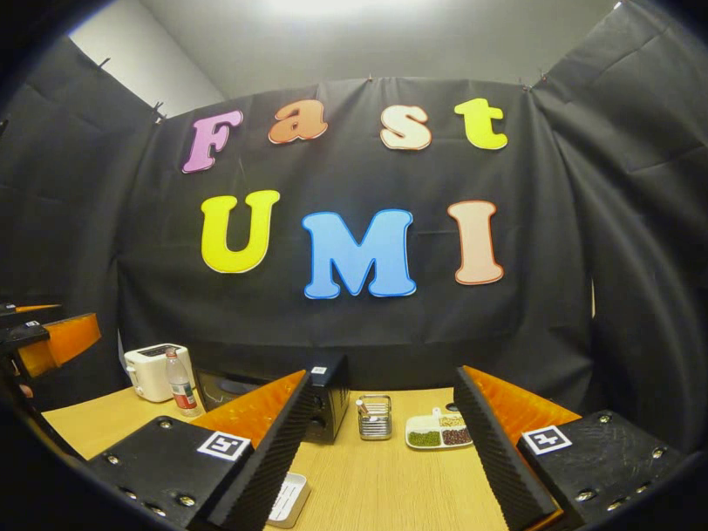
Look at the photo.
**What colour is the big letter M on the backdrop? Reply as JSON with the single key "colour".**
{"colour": "blue"}

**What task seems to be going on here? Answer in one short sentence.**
A gripper is held open over a table of kitchen items, but it isn't clear which task it is about to do.

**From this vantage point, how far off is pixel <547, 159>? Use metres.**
0.799 m

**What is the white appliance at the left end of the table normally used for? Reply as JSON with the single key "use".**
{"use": "toasting bread"}

